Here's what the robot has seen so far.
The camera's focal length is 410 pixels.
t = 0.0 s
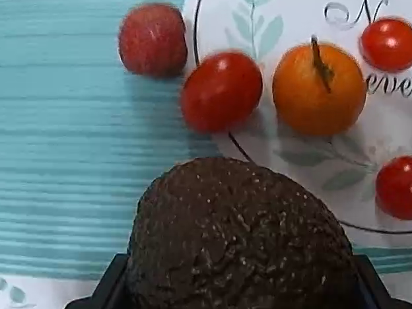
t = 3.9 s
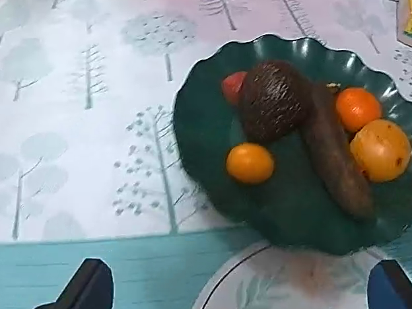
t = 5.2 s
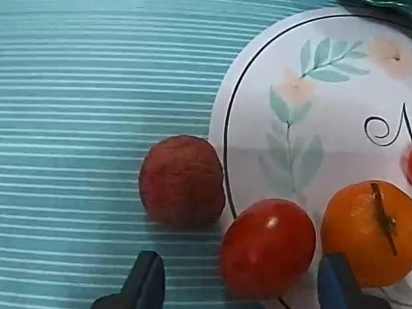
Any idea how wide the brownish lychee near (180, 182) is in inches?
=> 1.1
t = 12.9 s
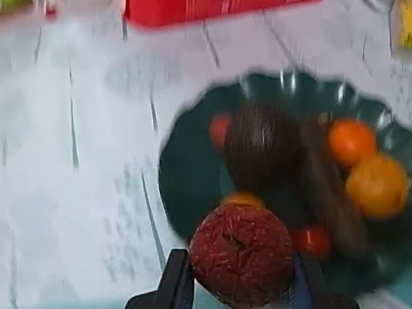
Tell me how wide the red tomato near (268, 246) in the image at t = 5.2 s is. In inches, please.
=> 1.3
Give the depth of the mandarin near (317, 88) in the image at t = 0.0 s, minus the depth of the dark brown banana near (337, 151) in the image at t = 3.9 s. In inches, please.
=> -6.7
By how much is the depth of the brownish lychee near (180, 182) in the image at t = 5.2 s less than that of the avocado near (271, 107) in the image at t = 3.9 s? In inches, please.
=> 7.6
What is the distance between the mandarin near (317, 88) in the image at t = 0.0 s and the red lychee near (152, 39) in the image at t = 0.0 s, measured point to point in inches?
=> 2.6
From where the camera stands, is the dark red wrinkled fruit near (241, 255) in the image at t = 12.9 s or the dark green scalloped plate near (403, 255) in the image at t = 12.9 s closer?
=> dark red wrinkled fruit
